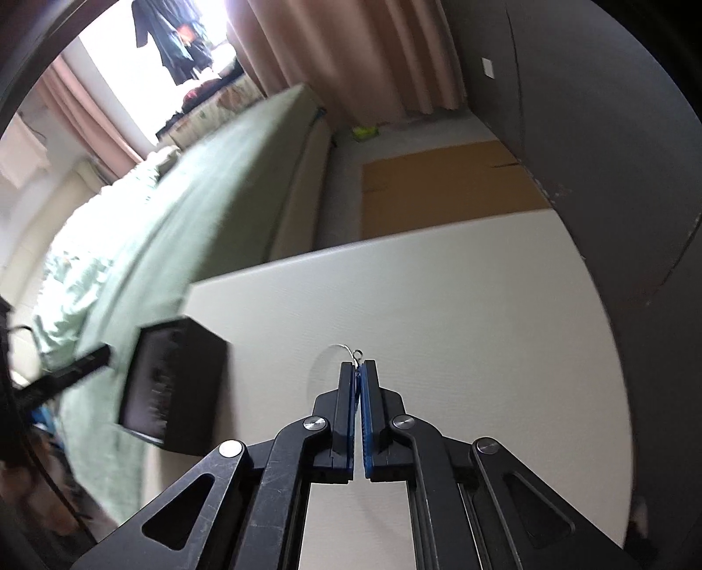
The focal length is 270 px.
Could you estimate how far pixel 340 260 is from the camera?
24.8cm

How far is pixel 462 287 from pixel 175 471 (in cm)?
31.3

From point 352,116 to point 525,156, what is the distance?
93.8cm

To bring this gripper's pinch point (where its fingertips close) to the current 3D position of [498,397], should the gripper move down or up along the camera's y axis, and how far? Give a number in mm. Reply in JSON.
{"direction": "down", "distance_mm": 22}

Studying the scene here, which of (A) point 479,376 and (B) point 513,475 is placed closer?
(B) point 513,475

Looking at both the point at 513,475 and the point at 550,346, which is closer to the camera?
the point at 513,475

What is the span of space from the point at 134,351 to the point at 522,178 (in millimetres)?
1145

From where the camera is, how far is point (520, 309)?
0.161 m

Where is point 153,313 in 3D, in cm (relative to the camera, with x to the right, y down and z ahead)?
(-31.9, 1.8, 34.2)

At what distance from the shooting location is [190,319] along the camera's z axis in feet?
0.656

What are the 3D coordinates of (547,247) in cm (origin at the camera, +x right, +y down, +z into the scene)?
(15.3, -4.3, 17.2)

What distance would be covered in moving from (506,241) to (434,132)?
1272 mm

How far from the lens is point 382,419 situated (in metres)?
0.081

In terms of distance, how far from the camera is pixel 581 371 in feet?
0.400

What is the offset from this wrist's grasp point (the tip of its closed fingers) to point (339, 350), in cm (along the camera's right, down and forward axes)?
(-1.2, -0.1, 7.1)

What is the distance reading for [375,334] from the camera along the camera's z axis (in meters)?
0.196

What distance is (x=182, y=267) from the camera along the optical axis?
1.249 ft

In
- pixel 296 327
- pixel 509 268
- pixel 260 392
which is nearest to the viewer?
pixel 509 268

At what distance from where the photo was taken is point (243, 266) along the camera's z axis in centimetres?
47.7

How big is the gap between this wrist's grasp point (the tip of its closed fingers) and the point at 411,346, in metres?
0.065

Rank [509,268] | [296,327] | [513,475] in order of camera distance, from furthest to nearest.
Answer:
1. [296,327]
2. [509,268]
3. [513,475]

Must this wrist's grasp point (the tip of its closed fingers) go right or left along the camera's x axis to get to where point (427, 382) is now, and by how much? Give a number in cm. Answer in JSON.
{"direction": "right", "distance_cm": 4.6}

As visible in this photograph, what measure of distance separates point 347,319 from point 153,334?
21.2 centimetres

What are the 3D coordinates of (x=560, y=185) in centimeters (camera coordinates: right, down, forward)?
(61.5, -34.9, 57.5)

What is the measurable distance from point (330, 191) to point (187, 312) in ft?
3.194

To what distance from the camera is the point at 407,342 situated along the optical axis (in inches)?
7.24

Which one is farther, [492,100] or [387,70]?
[387,70]
